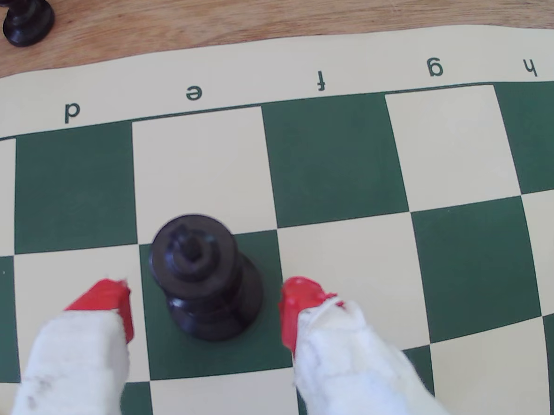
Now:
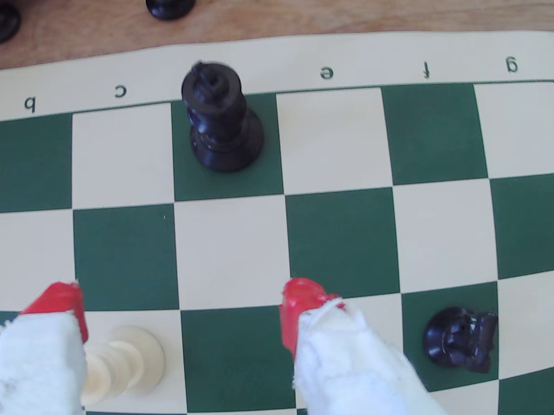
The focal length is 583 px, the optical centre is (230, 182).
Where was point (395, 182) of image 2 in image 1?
[280, 223]
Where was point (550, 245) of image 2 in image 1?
[501, 292]
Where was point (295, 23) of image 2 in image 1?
[161, 38]
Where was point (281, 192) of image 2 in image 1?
[134, 241]
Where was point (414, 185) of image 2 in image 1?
[307, 226]
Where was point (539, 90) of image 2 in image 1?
[473, 96]
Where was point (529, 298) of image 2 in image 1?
[478, 360]
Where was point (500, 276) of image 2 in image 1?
[434, 339]
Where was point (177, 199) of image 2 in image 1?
[17, 250]
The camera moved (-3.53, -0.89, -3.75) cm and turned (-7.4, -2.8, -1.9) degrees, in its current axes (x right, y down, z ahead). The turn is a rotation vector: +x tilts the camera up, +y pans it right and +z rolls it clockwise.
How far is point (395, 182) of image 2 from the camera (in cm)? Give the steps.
Same point in image 1: (280, 223)
Lens distortion: too large to triangulate
Depth ≈ 19.1 cm
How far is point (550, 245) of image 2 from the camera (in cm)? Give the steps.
Same point in image 1: (501, 292)
Lens distortion: too large to triangulate
Depth ≈ 18.1 cm
